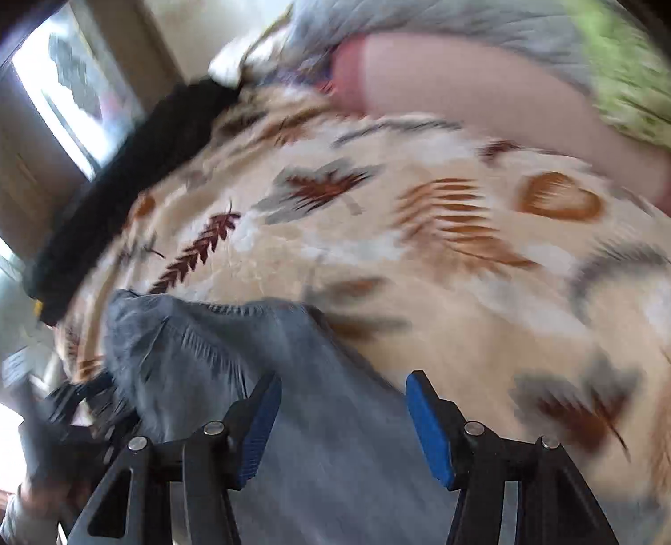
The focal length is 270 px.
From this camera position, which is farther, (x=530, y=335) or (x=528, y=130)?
(x=528, y=130)

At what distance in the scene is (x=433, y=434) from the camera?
7.3cm

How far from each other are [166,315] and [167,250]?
0.164m

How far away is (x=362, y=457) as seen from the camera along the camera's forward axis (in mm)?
159

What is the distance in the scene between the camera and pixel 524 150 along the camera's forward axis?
32.1cm

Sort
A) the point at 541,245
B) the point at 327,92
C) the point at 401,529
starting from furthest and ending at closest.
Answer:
1. the point at 327,92
2. the point at 541,245
3. the point at 401,529

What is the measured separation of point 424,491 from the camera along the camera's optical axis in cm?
13.3

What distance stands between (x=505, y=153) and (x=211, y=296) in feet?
1.426

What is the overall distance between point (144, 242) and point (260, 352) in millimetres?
313

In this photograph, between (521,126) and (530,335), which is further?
(521,126)

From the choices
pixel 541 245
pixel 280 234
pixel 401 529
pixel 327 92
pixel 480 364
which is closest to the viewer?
pixel 401 529

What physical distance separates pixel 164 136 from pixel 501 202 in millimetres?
632

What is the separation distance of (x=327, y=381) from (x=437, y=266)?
14.0 cm

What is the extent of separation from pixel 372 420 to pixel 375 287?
0.380 ft

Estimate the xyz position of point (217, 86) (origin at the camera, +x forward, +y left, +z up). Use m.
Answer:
(0.551, 0.309, 0.502)

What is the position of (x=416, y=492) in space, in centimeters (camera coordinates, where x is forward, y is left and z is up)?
(13.4, -5.5, -14.7)

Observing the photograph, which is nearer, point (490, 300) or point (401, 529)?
point (401, 529)

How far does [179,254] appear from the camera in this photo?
338 millimetres

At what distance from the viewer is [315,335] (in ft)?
0.652

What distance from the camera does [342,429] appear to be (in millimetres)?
173

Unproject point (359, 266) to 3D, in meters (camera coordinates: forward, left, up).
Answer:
(0.257, -0.023, 0.006)

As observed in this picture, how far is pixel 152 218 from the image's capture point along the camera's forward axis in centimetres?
37.9

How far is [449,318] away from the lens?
0.206 meters
